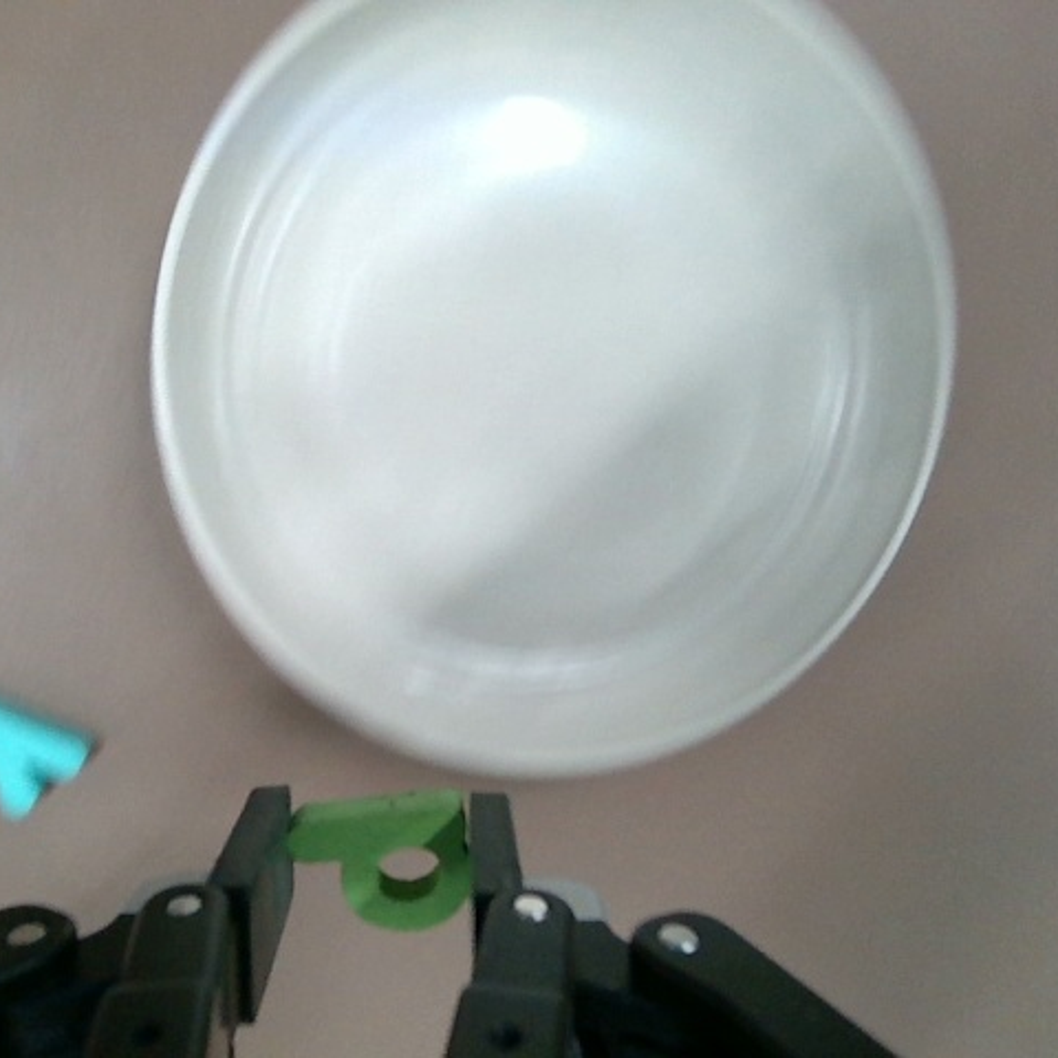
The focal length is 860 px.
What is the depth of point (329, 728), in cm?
23.3
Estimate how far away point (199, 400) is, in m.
0.20
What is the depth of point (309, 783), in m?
0.23
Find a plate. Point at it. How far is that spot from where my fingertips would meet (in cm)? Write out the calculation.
Where the fingertips would meet: pixel (383, 842), depth ≈ 16.4 cm
Plate: pixel (554, 307), depth ≈ 22.1 cm
Forward = object depth − fingertip depth = 22.1 − 16.4 = 5.7 cm
Right of the fingertips ≈ 4.0 cm
Down from the fingertips ≈ -11.8 cm
Total distance = √(forward² + right² + down²) = √(5.7² + 4.0² + (-11.8)²) = 13.7 cm
